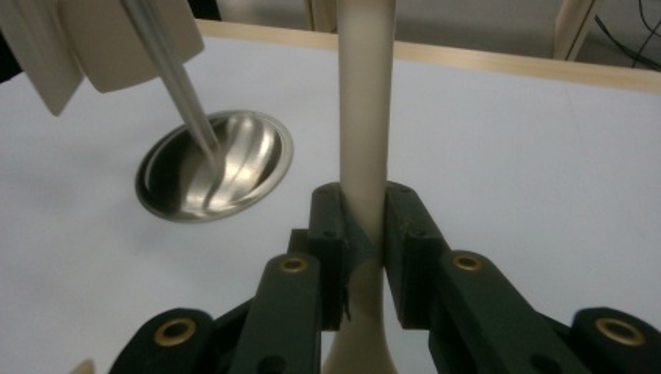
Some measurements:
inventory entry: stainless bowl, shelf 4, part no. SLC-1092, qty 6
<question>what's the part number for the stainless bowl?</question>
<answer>SLC-1092</answer>
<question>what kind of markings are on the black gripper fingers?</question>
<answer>brass-colored rings</answer>
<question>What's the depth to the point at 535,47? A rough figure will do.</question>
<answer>1632 mm.</answer>
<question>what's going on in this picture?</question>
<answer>a dark gripper is holding a pale, long-handled object upright over a white tabletop, with a shiny metal bowl and part of another pale object off to the left.</answer>
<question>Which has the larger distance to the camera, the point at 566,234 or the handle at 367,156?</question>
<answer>The point at 566,234 is the more distant one.</answer>
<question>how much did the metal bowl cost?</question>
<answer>i can't tell the bowl's price from a photo.</answer>
